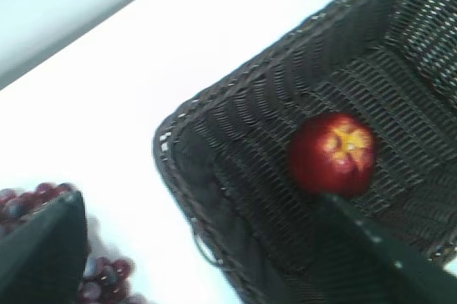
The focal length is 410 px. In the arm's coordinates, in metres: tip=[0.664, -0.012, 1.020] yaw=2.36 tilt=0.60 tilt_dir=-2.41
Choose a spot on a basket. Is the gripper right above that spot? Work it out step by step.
Basket: pixel (372, 57)
Spot straight below the gripper: (183, 218)
Error right in the image: about 0.172 m
Error up in the image: about 0.147 m
Image right, in the arm's axes = (cos(yaw), sin(yaw)) = (cos(2.36), sin(2.36)) = (-0.710, 0.704)
Image up, in the arm's axes = (-sin(yaw), cos(yaw)) = (-0.704, -0.710)
Move = error right * image right + error up * image up = 0.172 * (-0.710, 0.704) + 0.147 * (-0.704, -0.710) = (-0.226, 0.017) m
Goal = tip + move = (0.664, -0.012) + (-0.226, 0.017) = (0.438, 0.005) m
Distance to move = sqrt((-0.226)^2 + 0.017^2) = 0.227 m
Lined up (within 0.02 m)? 0.227 >= 0.02, so no
